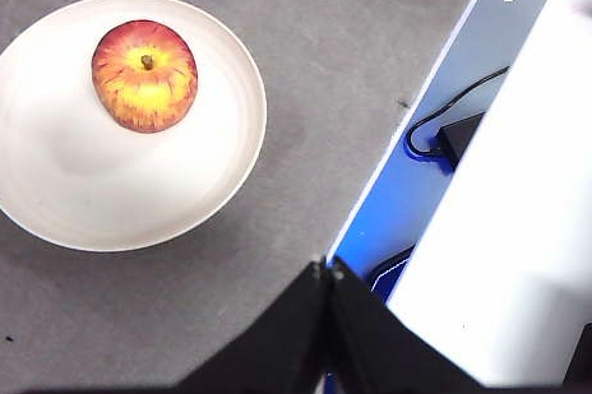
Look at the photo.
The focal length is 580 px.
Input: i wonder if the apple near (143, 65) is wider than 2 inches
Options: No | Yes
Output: Yes
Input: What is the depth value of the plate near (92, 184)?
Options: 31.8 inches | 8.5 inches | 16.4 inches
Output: 16.4 inches
